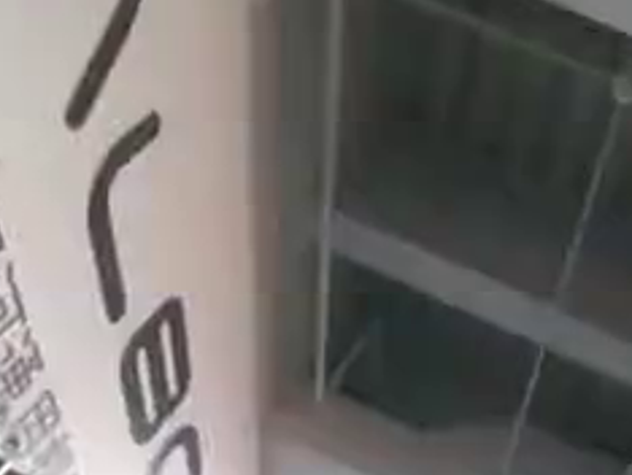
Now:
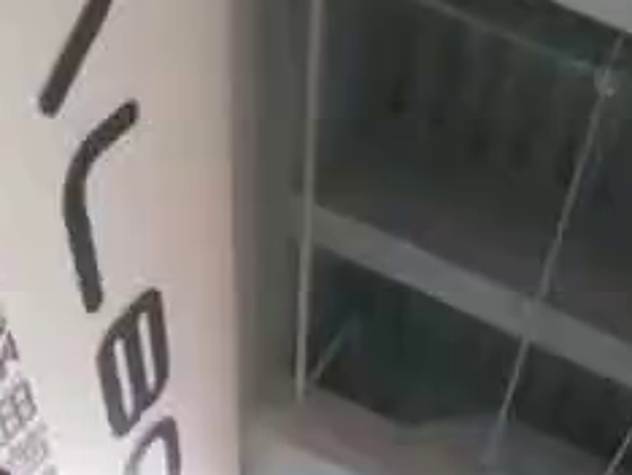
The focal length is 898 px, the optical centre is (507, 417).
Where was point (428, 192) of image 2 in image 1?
[445, 200]
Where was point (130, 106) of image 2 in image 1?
[153, 118]
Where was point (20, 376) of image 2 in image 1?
[44, 386]
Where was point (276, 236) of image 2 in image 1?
[296, 244]
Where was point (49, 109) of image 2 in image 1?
[74, 124]
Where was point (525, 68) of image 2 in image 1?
[542, 76]
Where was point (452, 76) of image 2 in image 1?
[469, 85]
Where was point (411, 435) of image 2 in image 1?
[429, 441]
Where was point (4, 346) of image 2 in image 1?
[29, 357]
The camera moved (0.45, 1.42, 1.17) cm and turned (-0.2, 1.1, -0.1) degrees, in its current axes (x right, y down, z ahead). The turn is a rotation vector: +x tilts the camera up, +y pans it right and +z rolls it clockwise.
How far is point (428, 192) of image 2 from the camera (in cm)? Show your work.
Match in image 1: (445, 200)
Lens distortion: small
With the camera's turn undone = (445, 200) rotated by (0.2, -1.1, 0.1) degrees = (428, 196)
Parallax in y = 196 - 192 = 4 px, too small to triangulate
Depth ≈ 408.2 cm
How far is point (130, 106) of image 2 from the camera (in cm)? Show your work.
Match in image 1: (153, 118)
Lens distortion: small
With the camera's turn undone = (153, 118) rotated by (0.2, -1.1, 0.1) degrees = (133, 112)
Parallax in y = 112 - 106 = 6 px, too small to triangulate
Depth ≈ 263.1 cm
